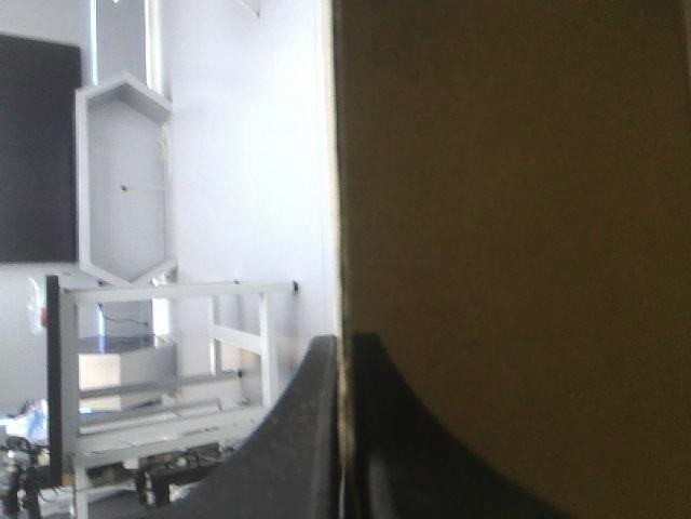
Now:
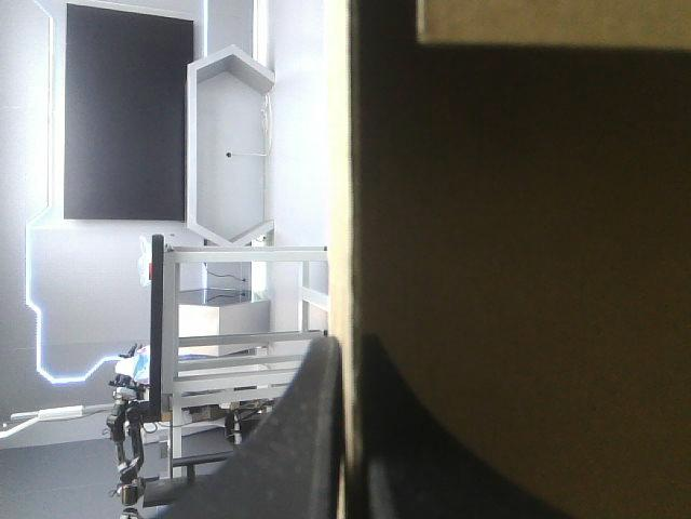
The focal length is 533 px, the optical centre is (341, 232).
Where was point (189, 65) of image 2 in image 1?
[77, 93]
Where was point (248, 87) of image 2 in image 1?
[143, 116]
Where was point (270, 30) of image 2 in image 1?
[165, 61]
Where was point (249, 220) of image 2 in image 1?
[150, 257]
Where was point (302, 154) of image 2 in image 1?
[206, 185]
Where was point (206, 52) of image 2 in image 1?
[96, 79]
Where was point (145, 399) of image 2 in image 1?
[41, 463]
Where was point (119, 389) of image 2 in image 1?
[11, 454]
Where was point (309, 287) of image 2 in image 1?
[221, 324]
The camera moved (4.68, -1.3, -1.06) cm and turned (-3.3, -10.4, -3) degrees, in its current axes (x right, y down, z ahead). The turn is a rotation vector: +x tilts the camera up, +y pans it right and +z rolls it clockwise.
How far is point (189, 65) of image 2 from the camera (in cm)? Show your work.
Match in image 1: (77, 93)
Lens distortion: small
Without the rotation = (77, 93) rotated by (3.3, 10.4, 3) degrees = (193, 60)
Parallax in y = 60 - 65 = -5 px, too small to triangulate
Depth ≈ 475.2 cm
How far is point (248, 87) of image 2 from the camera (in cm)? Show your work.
Match in image 1: (143, 116)
Lens distortion: small
Without the rotation = (143, 116) rotated by (3.3, 10.4, 3) degrees = (252, 82)
Parallax in y = 82 - 87 = -5 px, too small to triangulate
Depth ≈ 512.5 cm
